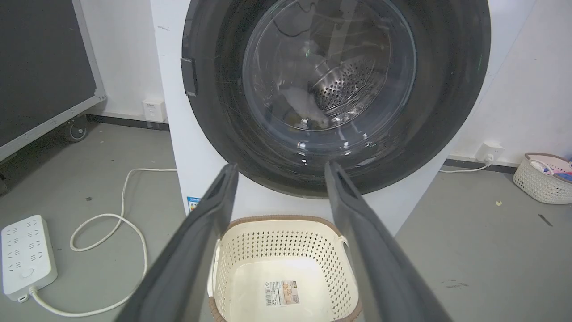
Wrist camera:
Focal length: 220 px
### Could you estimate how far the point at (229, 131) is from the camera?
0.430 metres.

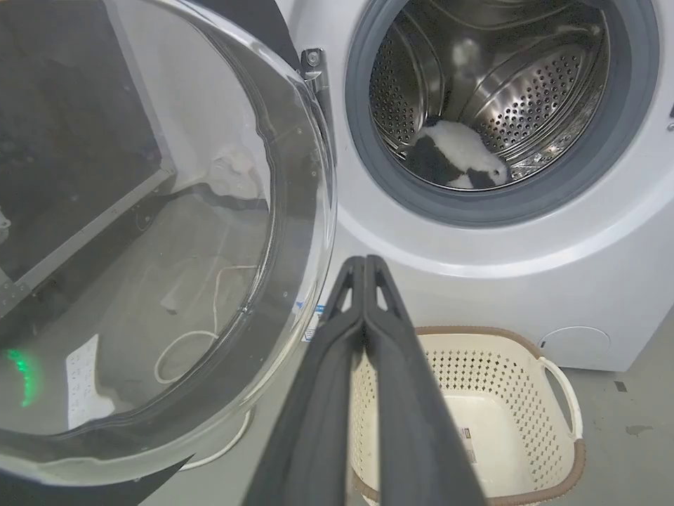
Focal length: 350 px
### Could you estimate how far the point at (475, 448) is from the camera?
0.522 metres.

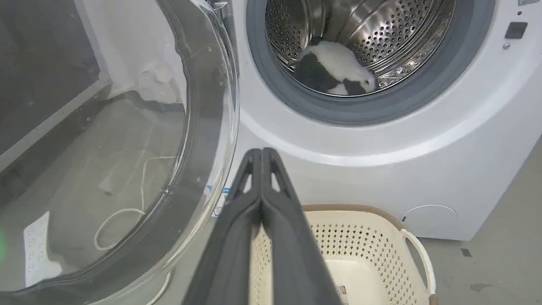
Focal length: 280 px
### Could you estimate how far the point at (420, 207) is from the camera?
0.569 metres.

